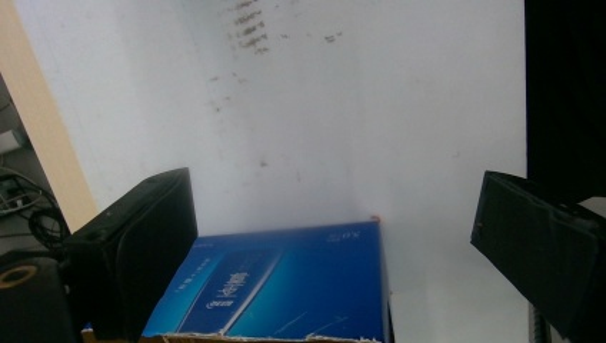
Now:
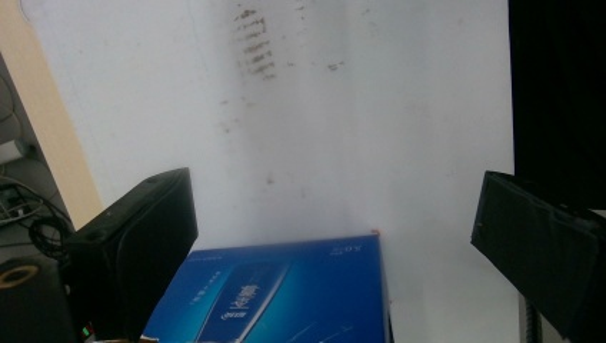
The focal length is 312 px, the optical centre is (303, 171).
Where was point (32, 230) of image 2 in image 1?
[31, 222]
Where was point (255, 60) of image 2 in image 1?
[246, 32]
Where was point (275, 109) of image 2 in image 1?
[268, 85]
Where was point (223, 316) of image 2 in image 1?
[209, 305]
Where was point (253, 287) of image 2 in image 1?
[243, 275]
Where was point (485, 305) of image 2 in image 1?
[491, 296]
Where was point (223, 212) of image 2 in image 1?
[215, 197]
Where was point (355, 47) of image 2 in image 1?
[354, 17]
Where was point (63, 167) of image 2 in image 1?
[49, 151]
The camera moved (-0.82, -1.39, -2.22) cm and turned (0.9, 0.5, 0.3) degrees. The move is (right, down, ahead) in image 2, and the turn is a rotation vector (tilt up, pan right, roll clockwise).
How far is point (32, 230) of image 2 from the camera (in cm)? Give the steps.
In image 1: (31, 222)
Lens distortion: small
Without the rotation = (31, 222) rotated by (-0.9, -0.5, -0.3) degrees = (26, 229)
Disparity in x = 26 - 32 = -6 px, too small to triangulate
Depth by eye ≈ 138.7 cm
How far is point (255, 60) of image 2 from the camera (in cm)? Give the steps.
In image 1: (246, 32)
Lens distortion: small
Without the rotation = (246, 32) rotated by (-0.9, -0.5, -0.3) degrees = (243, 38)
Disparity in y = 38 - 60 = -22 px
Pixels from centre = 38 - 171 = -133 px
Depth = (focal length * move down - pixels from centre * move ahead) / disparity = (312 * (-1.39) - (-133) * (-2.22)) / (-22) = (-433.68 - 295.26) / (-22) = -728.94 / (-22) = 33.1 cm
